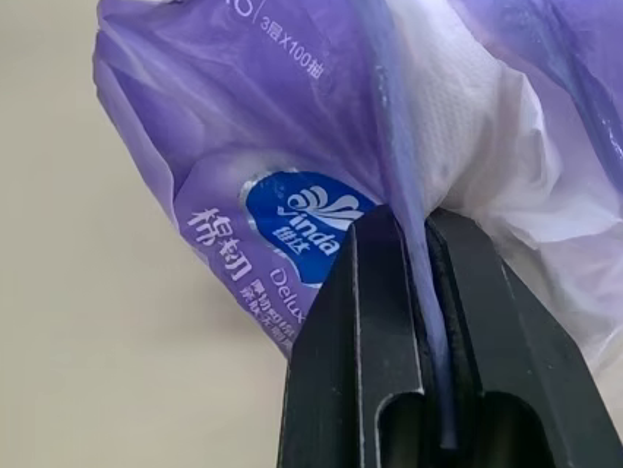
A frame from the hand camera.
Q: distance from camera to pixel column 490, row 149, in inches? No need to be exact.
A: From the viewpoint of this photo, pixel column 490, row 149 is 4 inches away.
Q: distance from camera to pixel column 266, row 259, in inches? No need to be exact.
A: From the viewpoint of this photo, pixel column 266, row 259 is 5 inches away.
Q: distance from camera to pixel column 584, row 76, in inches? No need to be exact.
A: From the viewpoint of this photo, pixel column 584, row 76 is 4 inches away.
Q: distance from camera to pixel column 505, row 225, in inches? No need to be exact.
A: From the viewpoint of this photo, pixel column 505, row 225 is 4 inches away.
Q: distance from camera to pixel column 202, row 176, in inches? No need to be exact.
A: From the viewpoint of this photo, pixel column 202, row 176 is 5 inches away.
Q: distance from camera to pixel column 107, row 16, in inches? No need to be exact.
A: From the viewpoint of this photo, pixel column 107, row 16 is 5 inches away.
